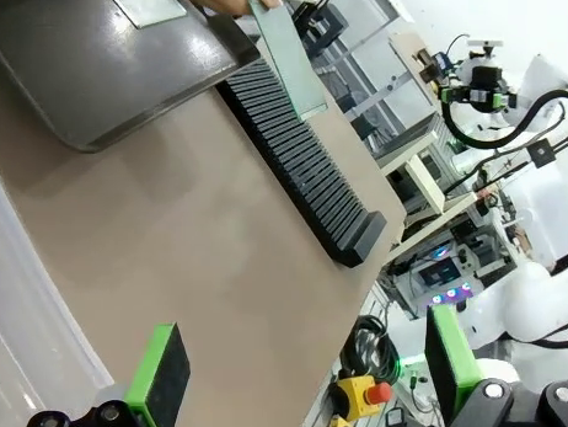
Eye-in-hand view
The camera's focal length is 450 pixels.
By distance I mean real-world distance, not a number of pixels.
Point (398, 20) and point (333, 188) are 3.493 m apart.
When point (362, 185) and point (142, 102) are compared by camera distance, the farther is point (362, 185).
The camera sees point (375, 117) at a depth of 3.749 m.
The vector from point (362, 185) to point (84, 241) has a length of 0.669 m.
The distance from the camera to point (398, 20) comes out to 3.714 m.
